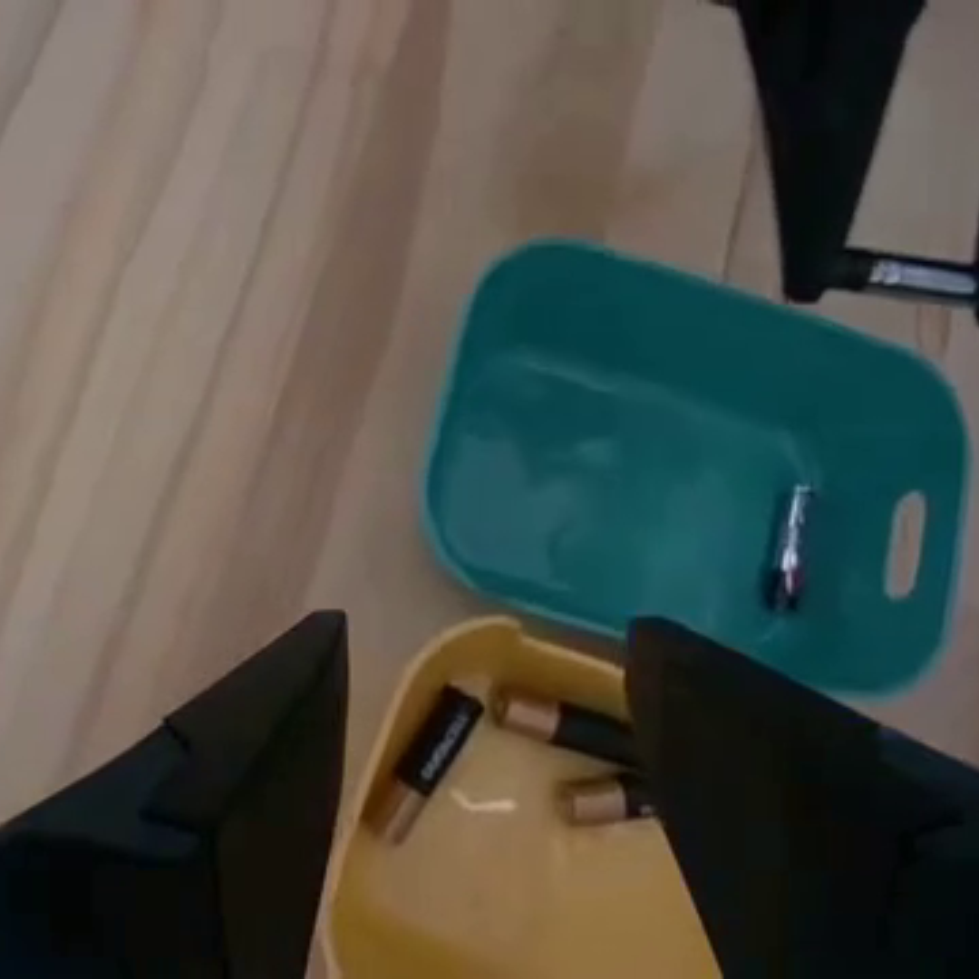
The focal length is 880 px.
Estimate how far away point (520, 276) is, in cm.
25.8
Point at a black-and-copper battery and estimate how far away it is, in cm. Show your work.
Pixel: (425, 762)
Edges: (380, 833), (466, 695)
Span in pixels = √((466 − 380)² + (833 − 695)²) = 163 px
Real span ≈ 4.8 cm
Depth = focal length × real span ÷ span in pixels = 880 × 4.8 ÷ 163 = 25.9 cm
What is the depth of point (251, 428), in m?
0.285
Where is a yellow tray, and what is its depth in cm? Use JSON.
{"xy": [509, 896], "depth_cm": 26.5}
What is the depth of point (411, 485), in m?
0.290
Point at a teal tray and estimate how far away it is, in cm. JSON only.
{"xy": [654, 398], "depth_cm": 30.4}
